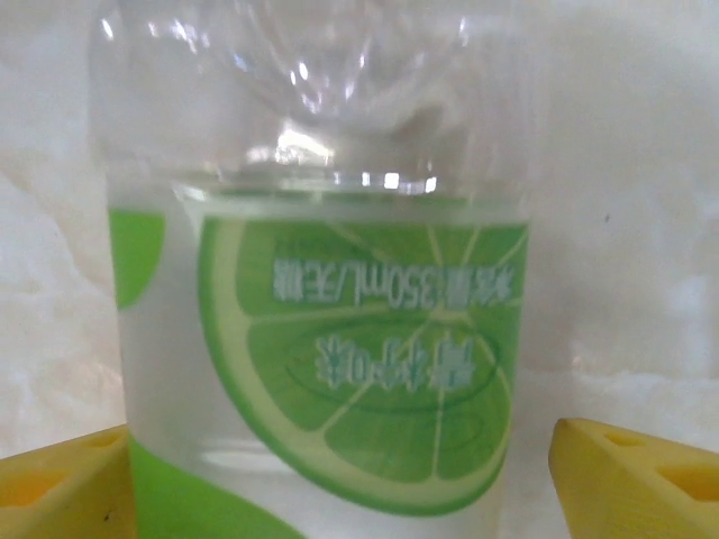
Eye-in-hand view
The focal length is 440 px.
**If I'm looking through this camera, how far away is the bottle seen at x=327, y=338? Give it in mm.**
56 mm

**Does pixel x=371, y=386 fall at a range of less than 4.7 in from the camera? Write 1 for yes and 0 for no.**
1

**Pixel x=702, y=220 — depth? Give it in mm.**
98 mm

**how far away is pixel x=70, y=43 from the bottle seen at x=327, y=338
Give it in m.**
0.095 m

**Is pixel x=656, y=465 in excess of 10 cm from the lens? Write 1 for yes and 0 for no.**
0

